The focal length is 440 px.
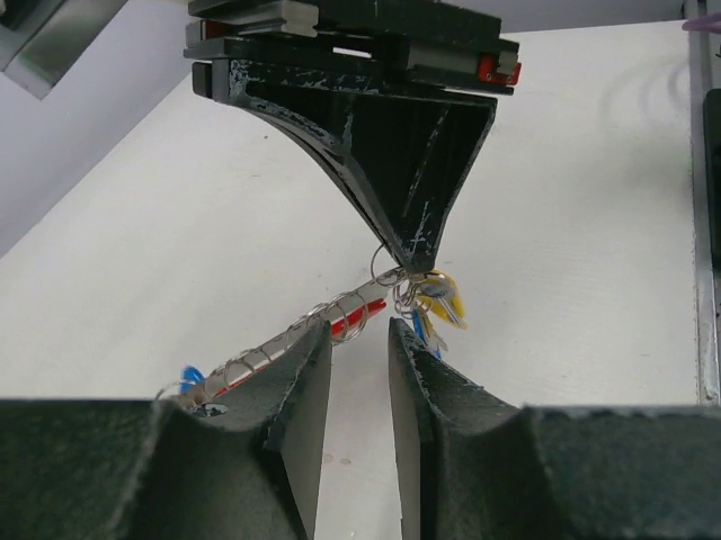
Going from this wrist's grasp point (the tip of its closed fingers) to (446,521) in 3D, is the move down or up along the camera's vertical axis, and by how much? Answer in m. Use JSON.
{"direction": "down", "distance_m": 0.016}

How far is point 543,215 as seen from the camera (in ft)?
1.20

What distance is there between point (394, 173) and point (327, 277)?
0.717 ft

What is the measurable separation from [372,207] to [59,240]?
0.51 m

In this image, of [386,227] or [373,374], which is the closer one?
[386,227]

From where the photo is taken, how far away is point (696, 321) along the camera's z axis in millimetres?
281

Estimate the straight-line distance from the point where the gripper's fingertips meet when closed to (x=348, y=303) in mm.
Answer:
69

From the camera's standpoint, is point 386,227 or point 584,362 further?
point 584,362

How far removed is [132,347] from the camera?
0.39m

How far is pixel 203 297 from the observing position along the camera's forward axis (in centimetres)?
40.5

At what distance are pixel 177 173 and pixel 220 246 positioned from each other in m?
0.17

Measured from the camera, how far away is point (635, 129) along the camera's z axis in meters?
0.40

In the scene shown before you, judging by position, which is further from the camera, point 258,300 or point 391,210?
point 258,300

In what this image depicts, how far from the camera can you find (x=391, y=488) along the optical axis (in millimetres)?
264

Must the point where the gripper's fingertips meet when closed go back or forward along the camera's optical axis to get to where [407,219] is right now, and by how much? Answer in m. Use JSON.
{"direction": "forward", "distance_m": 0.036}

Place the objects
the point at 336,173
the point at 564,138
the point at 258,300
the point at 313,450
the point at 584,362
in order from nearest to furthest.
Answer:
the point at 313,450 → the point at 336,173 → the point at 584,362 → the point at 258,300 → the point at 564,138

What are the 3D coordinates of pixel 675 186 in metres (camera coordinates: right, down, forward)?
(0.251, -0.071, 0.349)

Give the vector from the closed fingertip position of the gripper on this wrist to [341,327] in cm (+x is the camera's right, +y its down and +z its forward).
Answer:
(-0.9, 0.8, 6.2)

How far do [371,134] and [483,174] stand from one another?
280 millimetres

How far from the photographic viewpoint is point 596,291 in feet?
1.02

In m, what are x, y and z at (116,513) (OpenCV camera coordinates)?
(-0.016, 0.016, 0.029)

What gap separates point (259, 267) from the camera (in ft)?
1.35

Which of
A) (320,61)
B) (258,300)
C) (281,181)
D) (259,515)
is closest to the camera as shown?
(259,515)

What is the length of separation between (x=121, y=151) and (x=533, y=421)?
0.71m

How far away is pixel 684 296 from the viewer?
0.29 m

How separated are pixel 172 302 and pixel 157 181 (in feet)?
0.70

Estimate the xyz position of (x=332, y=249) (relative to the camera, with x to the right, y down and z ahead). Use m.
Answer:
(-0.025, -0.023, 0.401)
